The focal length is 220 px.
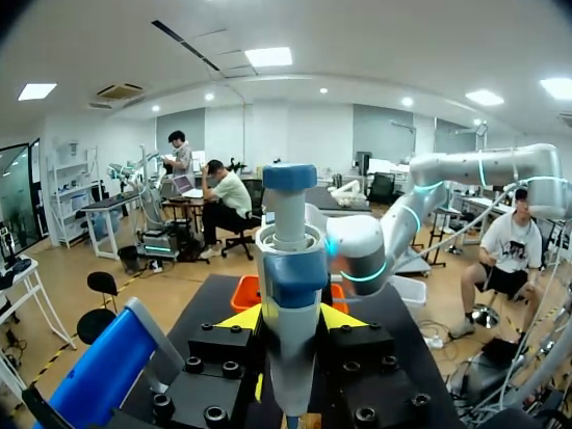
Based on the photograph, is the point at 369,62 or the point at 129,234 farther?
the point at 129,234

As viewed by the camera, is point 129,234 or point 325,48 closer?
point 325,48

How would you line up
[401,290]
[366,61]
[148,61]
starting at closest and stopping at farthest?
[401,290], [148,61], [366,61]

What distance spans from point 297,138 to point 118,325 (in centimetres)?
525.6

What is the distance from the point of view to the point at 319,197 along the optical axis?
7.133 feet

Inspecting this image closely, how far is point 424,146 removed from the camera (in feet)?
15.94

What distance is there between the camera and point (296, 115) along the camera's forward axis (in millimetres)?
4901

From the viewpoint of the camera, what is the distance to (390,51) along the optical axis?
6.511ft

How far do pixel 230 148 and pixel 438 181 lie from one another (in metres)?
5.33

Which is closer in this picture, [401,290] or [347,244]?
[347,244]

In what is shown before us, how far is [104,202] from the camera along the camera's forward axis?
7.745 feet

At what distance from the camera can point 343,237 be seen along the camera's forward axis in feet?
1.27

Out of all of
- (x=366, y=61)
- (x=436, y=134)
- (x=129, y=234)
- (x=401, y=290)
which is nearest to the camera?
(x=401, y=290)

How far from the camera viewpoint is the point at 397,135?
15.963ft

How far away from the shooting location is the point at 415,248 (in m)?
2.69

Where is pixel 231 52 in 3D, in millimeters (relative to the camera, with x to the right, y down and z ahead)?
(-721, -2146, 2268)

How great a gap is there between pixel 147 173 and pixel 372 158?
4.83 m

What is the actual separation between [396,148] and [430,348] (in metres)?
5.01

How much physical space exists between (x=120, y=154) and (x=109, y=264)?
337.7 centimetres

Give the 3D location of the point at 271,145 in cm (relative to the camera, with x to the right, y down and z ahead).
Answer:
(-32.6, -159.2, 494.5)

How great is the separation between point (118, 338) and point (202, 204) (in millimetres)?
2204

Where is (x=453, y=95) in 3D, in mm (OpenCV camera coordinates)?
(3100, -2276, 2758)

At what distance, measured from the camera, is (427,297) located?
1683 millimetres
